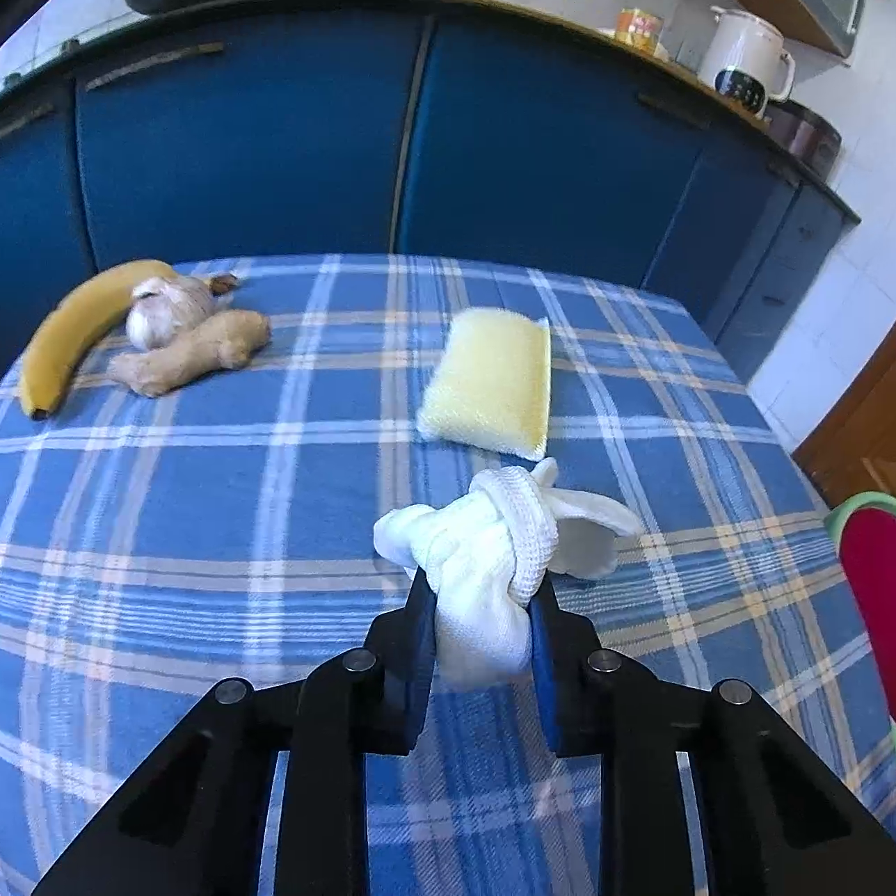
<question>Any idea how wide the yellow sponge is?
A: 176 millimetres
B: 53 millimetres
C: 97 millimetres</question>
<answer>B</answer>
<question>Distance from camera: which is greater, the yellow sponge or the white cloth at (486,549)?
A: the white cloth
B: the yellow sponge</question>
<answer>B</answer>
<question>In the actual world, the white cloth at (486,549) is how far from the yellow sponge at (486,395)?
A: 92 millimetres
B: 25 millimetres
C: 13 millimetres
D: 48 millimetres</question>
<answer>A</answer>
<question>Camera distance of the ginger root at (227,338)?
A: 358 millimetres
B: 733 millimetres
C: 175 millimetres
D: 86 millimetres</question>
<answer>C</answer>
